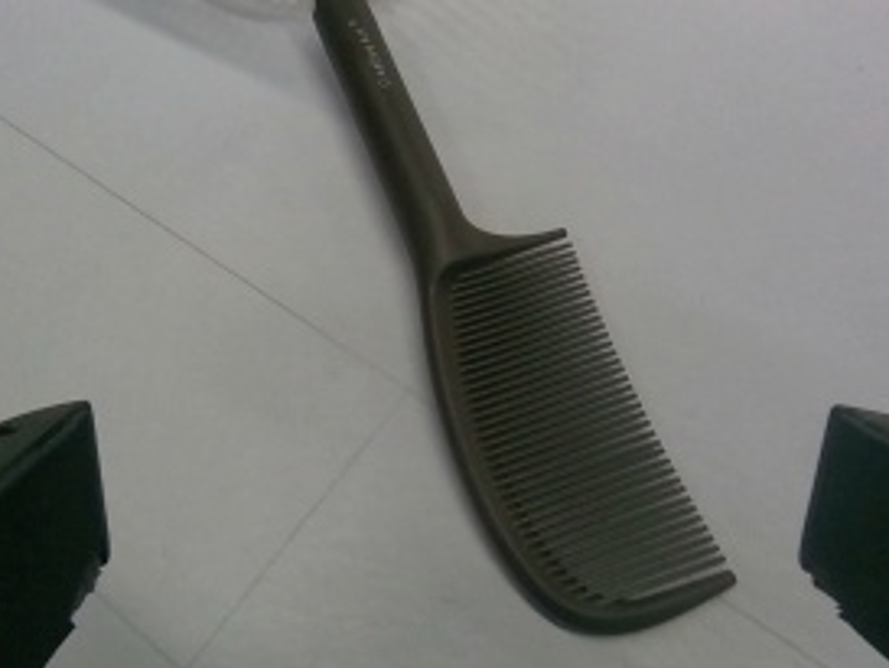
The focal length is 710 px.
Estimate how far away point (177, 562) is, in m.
0.185
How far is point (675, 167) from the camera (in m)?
0.218
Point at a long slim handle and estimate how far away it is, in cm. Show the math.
Position in the image: (398, 122)
Edges: (370, 141), (417, 117)
Apparent span = √((417 - 370)² + (141 - 117)²) = 53 px
Physical span ≈ 1.6 cm
Depth = focal length · physical span / apparent span = 710 · 1.6 / 53 = 21.4 cm
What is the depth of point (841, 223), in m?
0.207
